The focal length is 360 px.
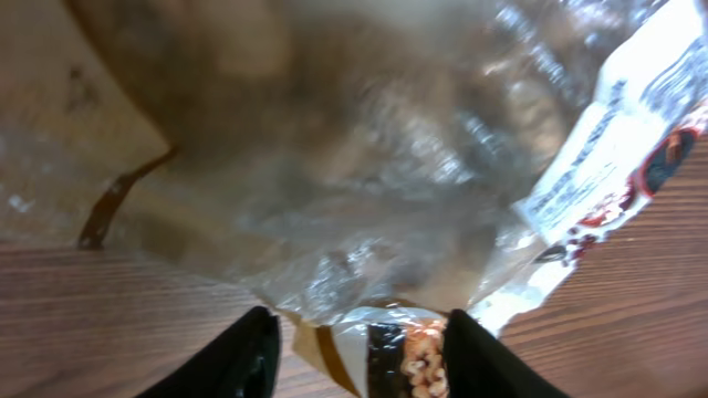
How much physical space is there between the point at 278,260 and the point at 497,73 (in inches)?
3.05

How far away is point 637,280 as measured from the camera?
0.182 meters

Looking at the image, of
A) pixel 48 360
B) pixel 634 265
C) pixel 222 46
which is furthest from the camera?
pixel 634 265

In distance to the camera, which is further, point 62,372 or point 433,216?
point 62,372

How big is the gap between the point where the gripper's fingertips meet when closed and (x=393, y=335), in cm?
1.2

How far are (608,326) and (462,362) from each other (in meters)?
0.182

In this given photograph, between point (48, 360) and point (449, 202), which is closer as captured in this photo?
point (449, 202)

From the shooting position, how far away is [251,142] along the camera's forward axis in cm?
9.6

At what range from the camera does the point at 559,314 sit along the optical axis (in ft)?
0.612

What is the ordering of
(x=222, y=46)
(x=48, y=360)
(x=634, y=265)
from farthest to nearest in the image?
1. (x=634, y=265)
2. (x=48, y=360)
3. (x=222, y=46)

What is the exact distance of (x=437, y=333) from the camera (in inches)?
3.85

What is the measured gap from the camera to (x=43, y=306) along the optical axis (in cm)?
11.4

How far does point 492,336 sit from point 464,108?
0.056 metres

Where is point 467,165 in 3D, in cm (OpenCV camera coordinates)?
(3.1, -0.9, 9.8)

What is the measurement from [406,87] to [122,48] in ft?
0.214

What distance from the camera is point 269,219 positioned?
0.101m

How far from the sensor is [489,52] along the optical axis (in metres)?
0.090

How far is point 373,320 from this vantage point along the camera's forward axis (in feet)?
0.322

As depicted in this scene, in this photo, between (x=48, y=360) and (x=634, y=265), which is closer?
(x=48, y=360)

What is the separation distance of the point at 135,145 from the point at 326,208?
0.051 m

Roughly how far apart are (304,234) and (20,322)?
0.330 feet

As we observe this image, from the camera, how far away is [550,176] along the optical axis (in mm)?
95

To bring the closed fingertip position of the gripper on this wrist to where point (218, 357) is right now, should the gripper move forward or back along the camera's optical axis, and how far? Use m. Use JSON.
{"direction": "back", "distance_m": 0.029}

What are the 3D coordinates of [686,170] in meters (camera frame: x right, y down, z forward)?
(0.130, -0.011, 0.139)

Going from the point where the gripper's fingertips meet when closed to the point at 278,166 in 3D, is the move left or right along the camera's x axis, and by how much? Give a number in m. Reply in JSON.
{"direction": "left", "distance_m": 0.019}

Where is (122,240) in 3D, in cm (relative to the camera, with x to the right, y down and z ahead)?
(-6.9, 1.2, 10.6)

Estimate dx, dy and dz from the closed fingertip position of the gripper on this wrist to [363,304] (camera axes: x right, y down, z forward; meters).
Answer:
(0.003, -0.005, 0.003)
